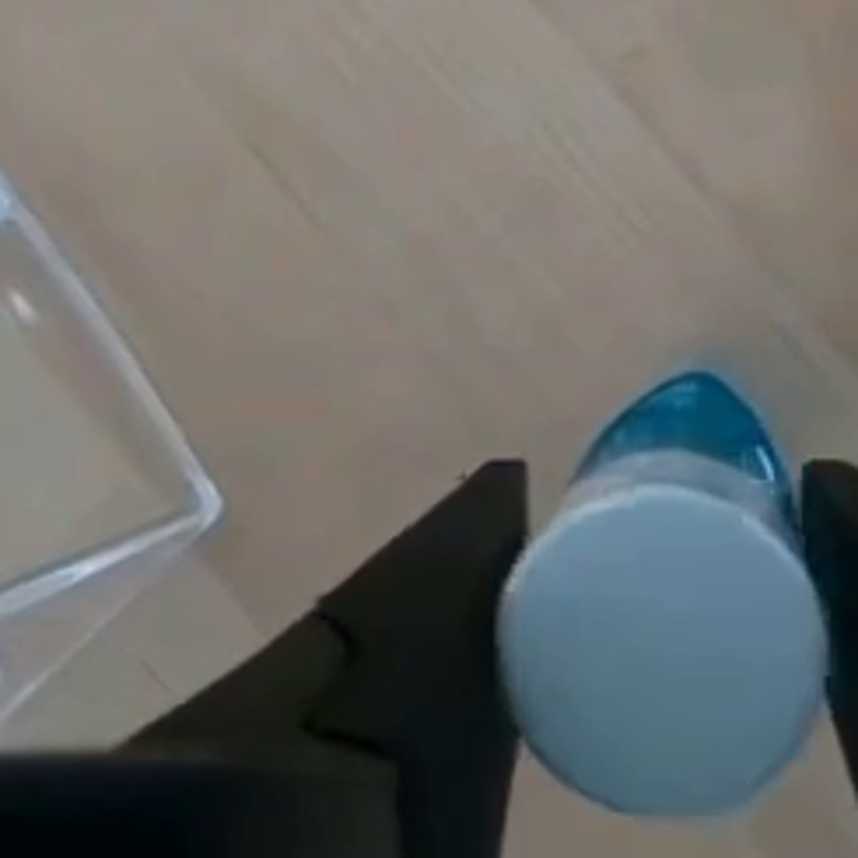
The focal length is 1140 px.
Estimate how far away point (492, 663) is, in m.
0.078
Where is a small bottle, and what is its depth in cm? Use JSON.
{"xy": [660, 604], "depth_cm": 7.6}
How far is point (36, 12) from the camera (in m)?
0.175
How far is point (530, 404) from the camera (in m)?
0.169
